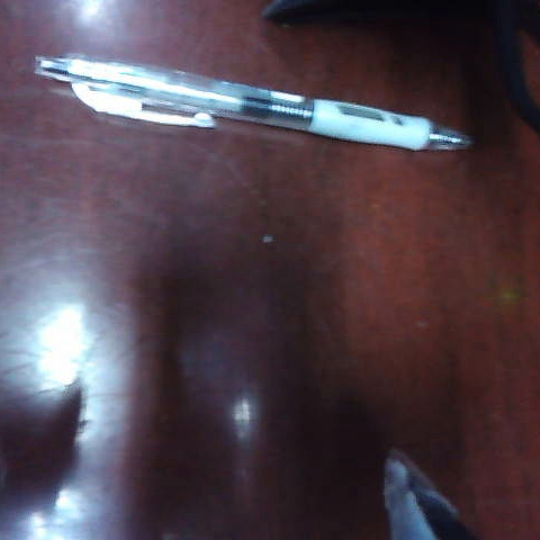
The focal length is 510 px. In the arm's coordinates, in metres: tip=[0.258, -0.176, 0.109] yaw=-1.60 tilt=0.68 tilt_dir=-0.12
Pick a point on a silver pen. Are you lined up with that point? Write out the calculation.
Silver pen: at (140, 92)
Going straight down, the gripper lands at: (193, 428)
Gap right in the image ~ -0.021 m
Gap up in the image ~ 0.103 m
Image right, in the arm's axes = (cos(yaw), sin(yaw)) = (cos(-1.60), sin(-1.60)) = (-0.029, -1.000)
Image up, in the arm's axes = (-sin(yaw), cos(yaw)) = (1.000, -0.029)
Move = gap right * image right + gap up * image up = -0.021 * (-0.029, -1.000) + 0.103 * (1.000, -0.029) = (0.104, 0.018) m
Target = tip + move = (0.258, -0.176) + (0.104, 0.018) = (0.362, -0.158) m
Length of the move = sqrt(0.104**2 + 0.018**2) = 0.106 m
Lined up (within 0.02 m)? 0.106 >= 0.02, so no
